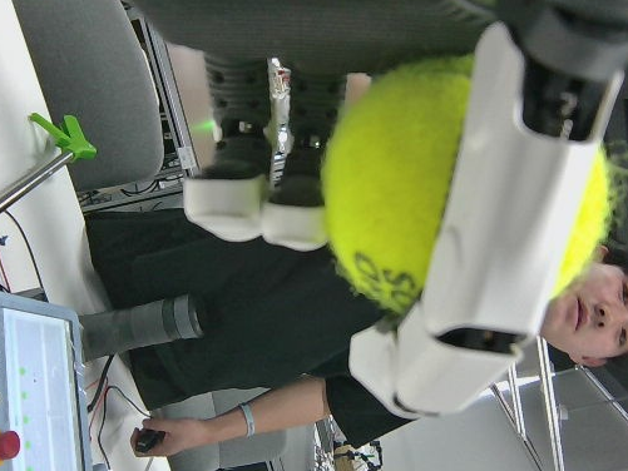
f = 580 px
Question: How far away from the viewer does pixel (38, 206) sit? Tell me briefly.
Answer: The camera is separated from pixel (38, 206) by 91.0 cm.

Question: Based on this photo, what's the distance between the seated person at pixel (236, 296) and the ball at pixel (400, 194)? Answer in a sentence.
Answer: The straight-line distance between the seated person at pixel (236, 296) and the ball at pixel (400, 194) is 98.8 cm.

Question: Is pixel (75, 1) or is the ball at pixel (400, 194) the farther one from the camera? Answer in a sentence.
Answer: Given pixel (75, 1) and the ball at pixel (400, 194), the farther one from the lens is pixel (75, 1).

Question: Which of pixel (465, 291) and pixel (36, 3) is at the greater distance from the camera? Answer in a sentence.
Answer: Of the pair pixel (465, 291) and pixel (36, 3), the one farther out is pixel (36, 3).

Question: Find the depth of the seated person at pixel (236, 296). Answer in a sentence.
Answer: The seated person at pixel (236, 296) sits 106.8 cm from the camera.

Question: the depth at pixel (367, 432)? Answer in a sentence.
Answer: From where the picture was taken, pixel (367, 432) is about 127.7 cm away.

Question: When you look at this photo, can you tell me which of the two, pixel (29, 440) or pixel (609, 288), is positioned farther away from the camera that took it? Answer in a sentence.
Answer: Of pixel (29, 440) and pixel (609, 288), the one sitting further away is pixel (609, 288).

